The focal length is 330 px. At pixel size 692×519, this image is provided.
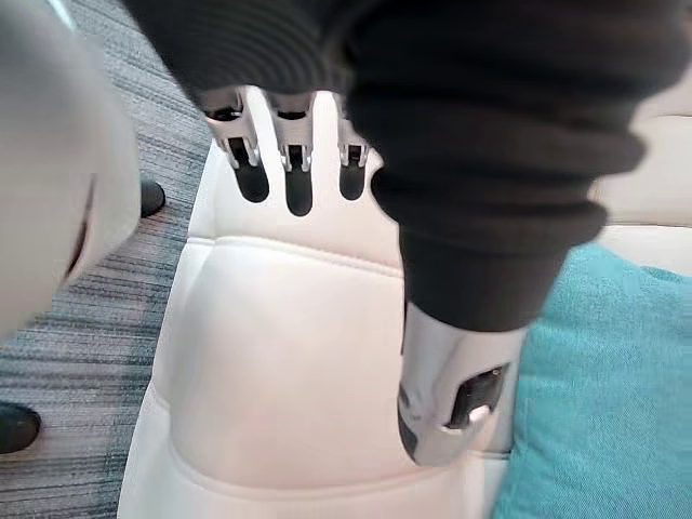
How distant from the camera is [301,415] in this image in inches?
10.15

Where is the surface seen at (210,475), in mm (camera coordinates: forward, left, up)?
(254, 111, -160)

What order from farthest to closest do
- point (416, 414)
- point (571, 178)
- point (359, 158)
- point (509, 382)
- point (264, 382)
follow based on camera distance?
point (509, 382) > point (264, 382) > point (359, 158) > point (416, 414) > point (571, 178)

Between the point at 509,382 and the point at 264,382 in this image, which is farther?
the point at 509,382

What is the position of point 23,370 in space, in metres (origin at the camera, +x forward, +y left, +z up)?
(0.501, 0.510, -0.157)

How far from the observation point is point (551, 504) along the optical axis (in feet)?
1.07

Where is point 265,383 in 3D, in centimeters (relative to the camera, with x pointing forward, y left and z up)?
(26.2, 7.1, -9.2)

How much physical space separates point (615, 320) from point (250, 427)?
363mm

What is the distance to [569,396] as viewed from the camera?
0.34 m

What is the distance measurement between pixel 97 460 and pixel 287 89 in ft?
2.35

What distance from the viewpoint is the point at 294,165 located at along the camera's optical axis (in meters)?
0.17

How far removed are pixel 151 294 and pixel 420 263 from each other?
26.12 inches

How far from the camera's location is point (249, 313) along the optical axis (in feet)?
0.91

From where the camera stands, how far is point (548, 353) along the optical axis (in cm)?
36.4

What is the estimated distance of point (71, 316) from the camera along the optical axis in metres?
0.54

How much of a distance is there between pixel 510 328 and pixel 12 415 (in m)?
0.71

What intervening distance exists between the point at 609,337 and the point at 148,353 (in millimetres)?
684

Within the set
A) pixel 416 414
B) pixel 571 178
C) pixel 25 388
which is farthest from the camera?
pixel 25 388

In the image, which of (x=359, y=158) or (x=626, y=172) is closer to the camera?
(x=626, y=172)

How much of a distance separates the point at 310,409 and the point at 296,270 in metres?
0.11

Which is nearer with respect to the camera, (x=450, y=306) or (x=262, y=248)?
(x=450, y=306)

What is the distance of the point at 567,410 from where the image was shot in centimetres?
33.9

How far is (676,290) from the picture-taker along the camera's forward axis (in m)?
0.32
